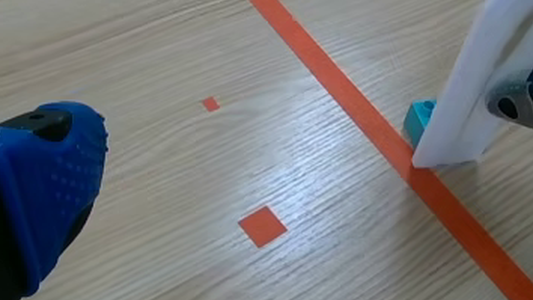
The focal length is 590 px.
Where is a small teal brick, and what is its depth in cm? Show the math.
Pixel: (417, 116)
Edges: (408, 137), (425, 100)
Size in pixels = √((425 − 408)² + (137 − 100)²) = 41 px
True size ≈ 2.6 cm
Distance = focal length × true size / size in pixels = 590 × 2.6 / 41 = 37.4 cm
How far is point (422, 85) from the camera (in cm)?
41.2
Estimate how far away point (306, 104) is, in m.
0.386
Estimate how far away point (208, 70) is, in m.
0.394
